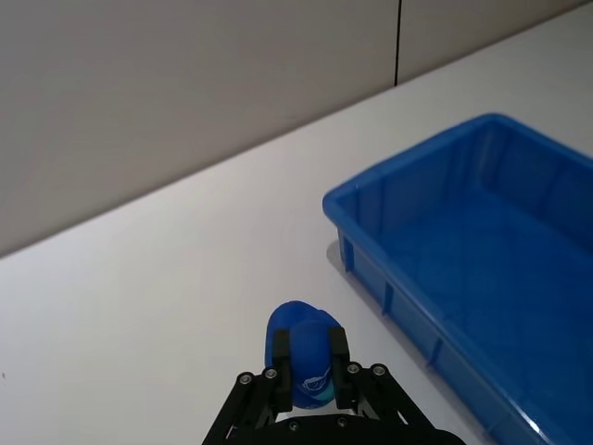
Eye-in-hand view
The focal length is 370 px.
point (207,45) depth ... 13.5 inches.
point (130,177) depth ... 14.8 inches.
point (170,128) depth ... 14.5 inches.
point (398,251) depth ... 11.5 inches.
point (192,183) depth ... 15.4 inches.
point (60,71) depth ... 11.6 inches.
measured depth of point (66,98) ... 12.1 inches.
